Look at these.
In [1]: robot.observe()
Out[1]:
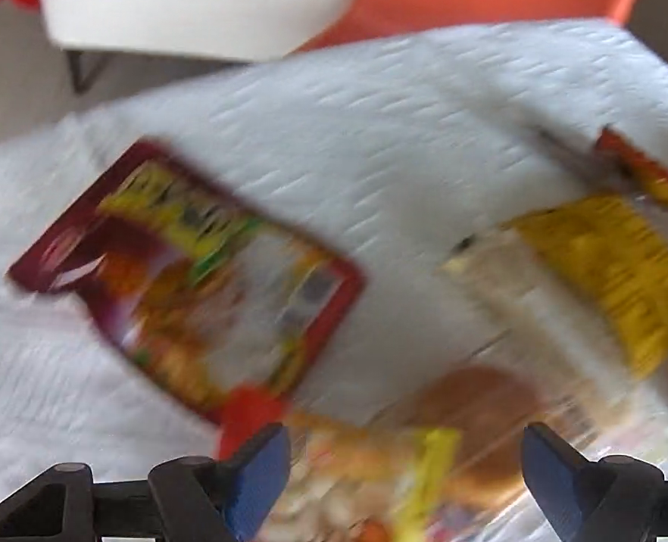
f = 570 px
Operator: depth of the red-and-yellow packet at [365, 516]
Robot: 0.169 metres
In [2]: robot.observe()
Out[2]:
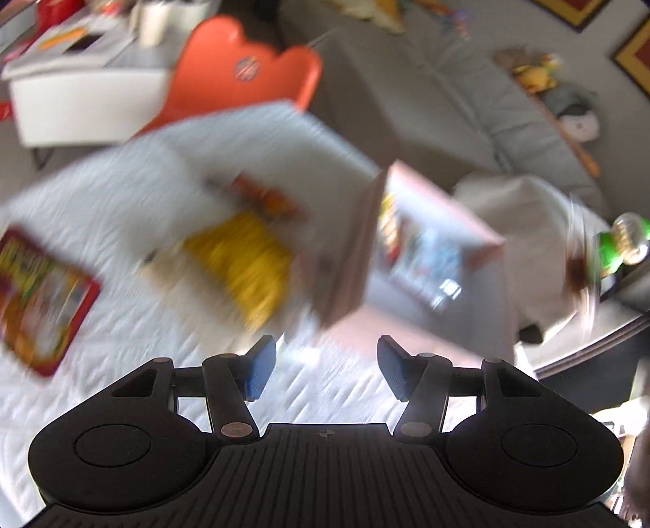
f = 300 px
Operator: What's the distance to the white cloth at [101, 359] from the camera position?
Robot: 0.168 metres
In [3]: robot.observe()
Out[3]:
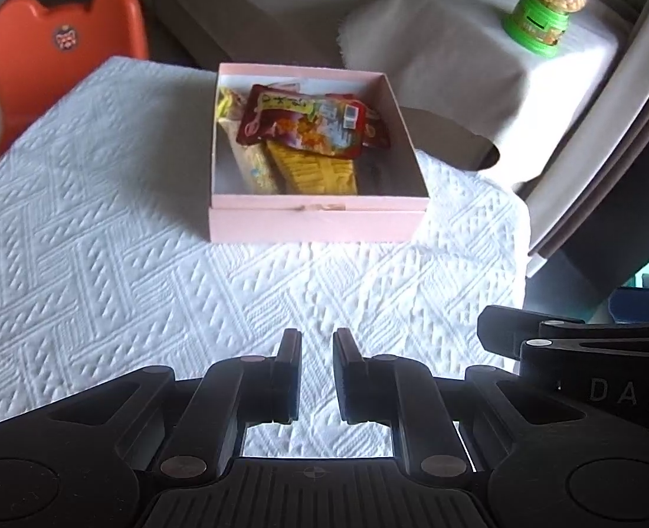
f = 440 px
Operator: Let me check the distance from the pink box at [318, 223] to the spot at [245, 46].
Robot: 0.728 metres
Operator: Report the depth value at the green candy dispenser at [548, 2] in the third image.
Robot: 0.435 metres
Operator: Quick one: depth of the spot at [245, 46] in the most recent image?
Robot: 0.926 metres
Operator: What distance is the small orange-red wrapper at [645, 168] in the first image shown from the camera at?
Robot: 0.260 metres
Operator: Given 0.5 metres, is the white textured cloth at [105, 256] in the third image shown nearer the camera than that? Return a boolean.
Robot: true
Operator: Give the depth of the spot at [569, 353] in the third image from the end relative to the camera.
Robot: 0.213 metres
